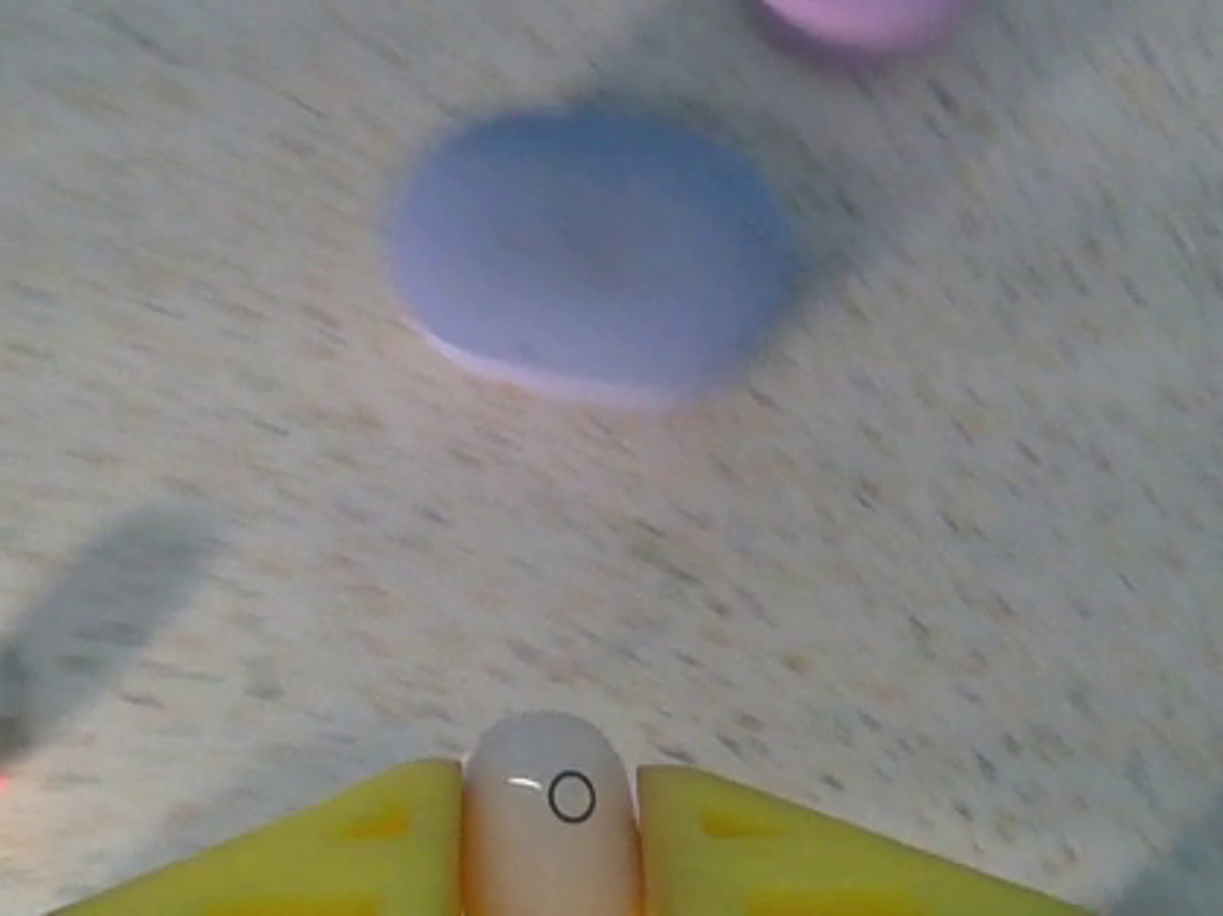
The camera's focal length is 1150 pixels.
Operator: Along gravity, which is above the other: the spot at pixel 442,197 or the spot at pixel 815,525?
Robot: The spot at pixel 442,197 is higher.
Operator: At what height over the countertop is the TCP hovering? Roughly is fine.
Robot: The tips are 82 mm up.
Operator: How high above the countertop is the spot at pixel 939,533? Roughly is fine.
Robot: It's 0 mm up.
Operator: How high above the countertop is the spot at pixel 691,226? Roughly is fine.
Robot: It's 26 mm up.
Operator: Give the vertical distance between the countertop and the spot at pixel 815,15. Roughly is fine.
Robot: Its height is 22 mm.
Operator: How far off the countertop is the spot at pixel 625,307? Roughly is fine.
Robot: Its height is 26 mm.
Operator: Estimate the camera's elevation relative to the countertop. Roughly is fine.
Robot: It's 180 mm up.
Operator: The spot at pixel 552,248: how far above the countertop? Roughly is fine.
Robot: It's 27 mm up.
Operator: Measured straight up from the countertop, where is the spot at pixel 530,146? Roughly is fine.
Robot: Its height is 26 mm.
